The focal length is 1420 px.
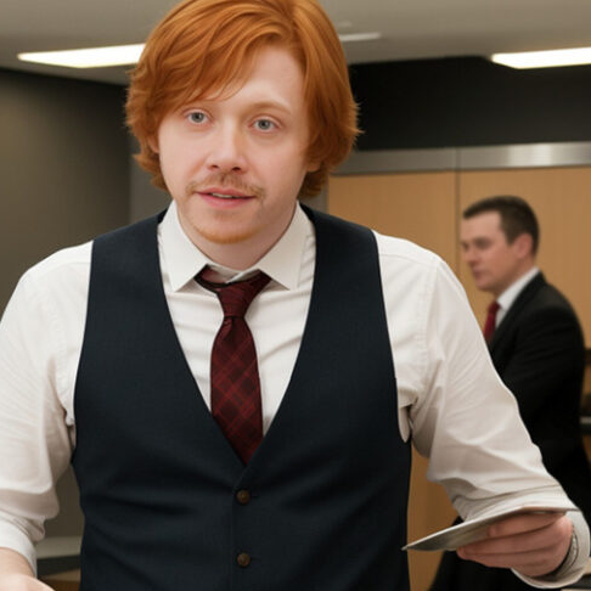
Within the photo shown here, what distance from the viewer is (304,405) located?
1.59 metres

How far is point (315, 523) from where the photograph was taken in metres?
1.57

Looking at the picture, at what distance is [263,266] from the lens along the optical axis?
166 cm

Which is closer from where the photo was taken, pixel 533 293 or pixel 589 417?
pixel 533 293

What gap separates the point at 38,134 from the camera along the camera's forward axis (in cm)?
777

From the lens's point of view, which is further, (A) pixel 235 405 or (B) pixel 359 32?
(B) pixel 359 32

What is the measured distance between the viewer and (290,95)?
1.55m

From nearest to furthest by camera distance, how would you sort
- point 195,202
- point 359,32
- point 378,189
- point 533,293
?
point 195,202
point 533,293
point 359,32
point 378,189

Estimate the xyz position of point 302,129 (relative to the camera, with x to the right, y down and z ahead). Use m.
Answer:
(0.01, -0.18, 1.57)

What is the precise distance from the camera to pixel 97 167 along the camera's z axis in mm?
8084

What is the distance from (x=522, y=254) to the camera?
4705 millimetres

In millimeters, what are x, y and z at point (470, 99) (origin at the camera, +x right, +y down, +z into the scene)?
(999, -1124, 8224)

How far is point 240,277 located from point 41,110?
20.9 feet

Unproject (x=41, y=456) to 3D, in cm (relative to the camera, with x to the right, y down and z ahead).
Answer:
(-29, 19, 164)

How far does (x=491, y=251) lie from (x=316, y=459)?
128 inches

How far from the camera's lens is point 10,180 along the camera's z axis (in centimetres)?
756

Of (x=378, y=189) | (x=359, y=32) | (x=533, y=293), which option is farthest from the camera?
(x=378, y=189)

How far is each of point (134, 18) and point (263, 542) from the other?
16.8ft

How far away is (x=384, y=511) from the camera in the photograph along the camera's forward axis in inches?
63.6

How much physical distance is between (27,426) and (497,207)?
3.33 m

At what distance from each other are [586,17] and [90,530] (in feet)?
17.0

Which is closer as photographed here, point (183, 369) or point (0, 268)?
point (183, 369)

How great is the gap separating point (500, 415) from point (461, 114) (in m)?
6.67
